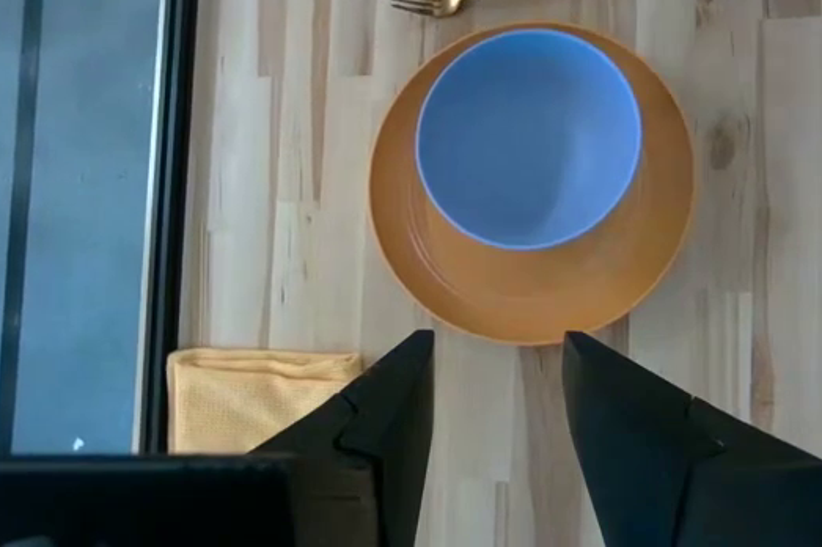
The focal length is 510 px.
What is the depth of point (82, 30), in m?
1.57
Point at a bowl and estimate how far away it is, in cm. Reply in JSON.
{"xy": [528, 129], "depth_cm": 38.6}
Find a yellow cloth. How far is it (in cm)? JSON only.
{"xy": [242, 392], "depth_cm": 44.0}
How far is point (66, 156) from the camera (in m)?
1.56
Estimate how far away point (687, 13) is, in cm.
40.3
